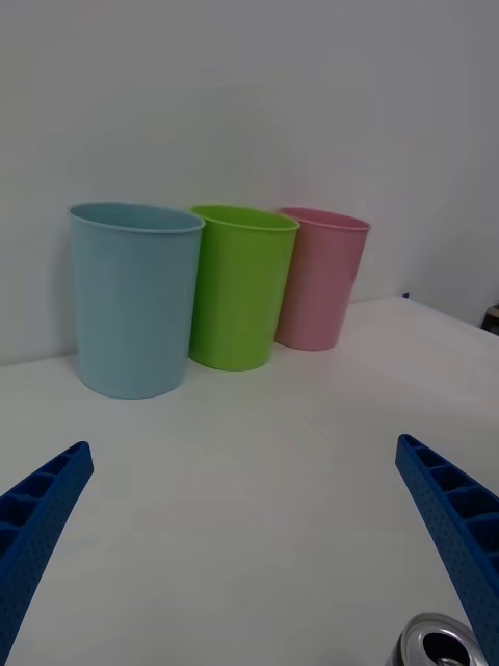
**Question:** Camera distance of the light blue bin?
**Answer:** 0.473 m

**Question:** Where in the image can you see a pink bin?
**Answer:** (320, 277)

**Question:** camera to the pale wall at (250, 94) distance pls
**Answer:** 0.609 m

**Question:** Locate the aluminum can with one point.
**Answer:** (437, 640)

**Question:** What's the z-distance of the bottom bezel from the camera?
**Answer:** Not in view

